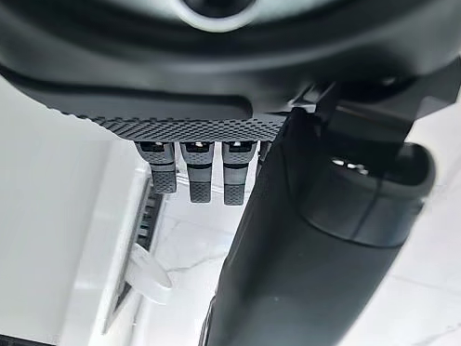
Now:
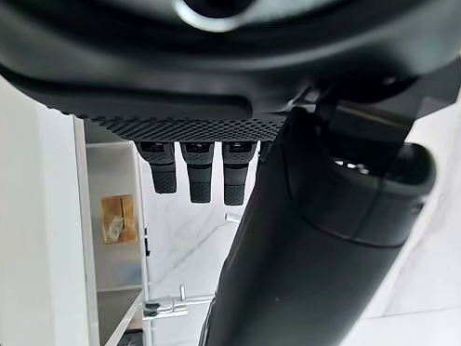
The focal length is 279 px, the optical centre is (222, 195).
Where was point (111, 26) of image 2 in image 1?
on the gripper
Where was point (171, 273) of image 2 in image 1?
hidden
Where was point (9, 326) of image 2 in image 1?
hidden
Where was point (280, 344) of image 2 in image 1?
on the gripper
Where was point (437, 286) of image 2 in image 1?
[408, 257]
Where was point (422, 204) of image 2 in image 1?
on the gripper
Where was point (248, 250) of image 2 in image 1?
on the gripper
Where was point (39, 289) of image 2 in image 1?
hidden
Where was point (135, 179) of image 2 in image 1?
hidden
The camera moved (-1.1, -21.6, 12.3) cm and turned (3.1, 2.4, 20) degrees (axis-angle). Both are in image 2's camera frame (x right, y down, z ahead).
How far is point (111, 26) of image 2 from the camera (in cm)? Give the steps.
In image 1: it moves with the camera, so can't triangulate
Depth ≈ 4.7 cm
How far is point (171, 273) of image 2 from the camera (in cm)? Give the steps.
In image 1: hidden, so can't triangulate
Depth ≈ 75.5 cm
